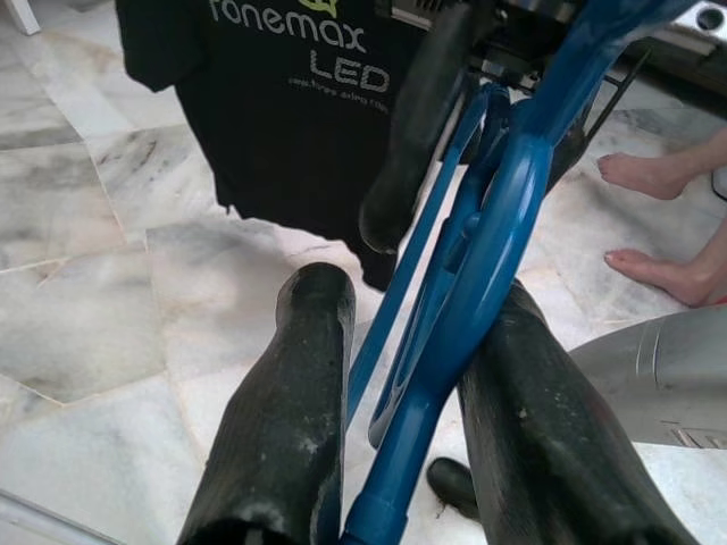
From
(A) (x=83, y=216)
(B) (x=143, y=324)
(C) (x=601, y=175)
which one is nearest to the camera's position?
(B) (x=143, y=324)

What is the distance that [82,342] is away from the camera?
840 mm

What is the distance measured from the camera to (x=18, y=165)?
1.046 metres

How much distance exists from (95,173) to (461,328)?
119.3 centimetres

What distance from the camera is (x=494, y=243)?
73 mm

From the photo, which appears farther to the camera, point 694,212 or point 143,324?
point 694,212

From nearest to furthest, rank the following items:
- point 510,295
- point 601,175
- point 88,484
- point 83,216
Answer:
1. point 510,295
2. point 88,484
3. point 83,216
4. point 601,175

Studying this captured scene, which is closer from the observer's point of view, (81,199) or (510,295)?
(510,295)

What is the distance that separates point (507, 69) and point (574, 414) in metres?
0.118

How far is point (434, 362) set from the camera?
0.075 metres

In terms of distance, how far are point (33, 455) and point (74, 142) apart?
733 millimetres

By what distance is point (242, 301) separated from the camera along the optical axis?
2.995ft

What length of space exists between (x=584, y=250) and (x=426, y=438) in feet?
3.689

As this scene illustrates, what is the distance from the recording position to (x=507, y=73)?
14.4cm

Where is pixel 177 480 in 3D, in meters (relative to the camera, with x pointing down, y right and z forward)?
(0.332, -0.301, 0.729)

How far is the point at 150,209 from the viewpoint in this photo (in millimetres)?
1009

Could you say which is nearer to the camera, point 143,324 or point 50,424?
point 50,424

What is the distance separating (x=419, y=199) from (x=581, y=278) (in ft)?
3.307

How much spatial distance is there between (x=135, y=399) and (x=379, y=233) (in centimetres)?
80.6

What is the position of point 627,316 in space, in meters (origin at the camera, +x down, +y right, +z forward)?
(0.092, 0.571, 0.992)

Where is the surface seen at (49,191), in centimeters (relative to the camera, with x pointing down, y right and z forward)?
(-18.5, -70.7, 101.4)

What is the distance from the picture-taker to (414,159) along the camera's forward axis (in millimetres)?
128

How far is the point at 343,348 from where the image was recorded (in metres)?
0.075
